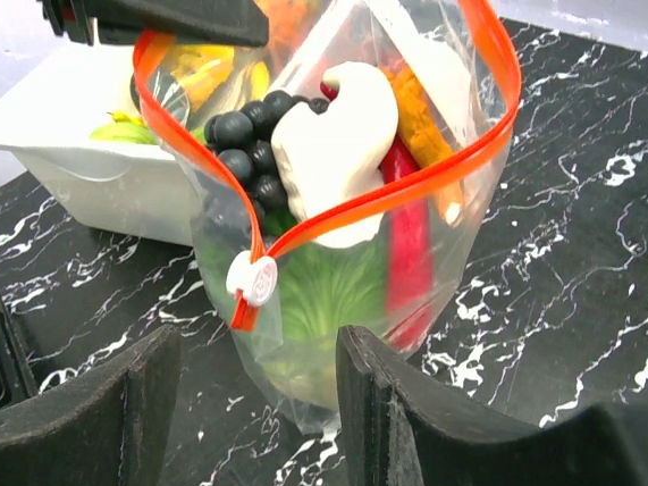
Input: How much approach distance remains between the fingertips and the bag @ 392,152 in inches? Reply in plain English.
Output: Approx. 4.3 inches.
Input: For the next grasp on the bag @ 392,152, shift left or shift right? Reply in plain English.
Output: Right, judging by the image.
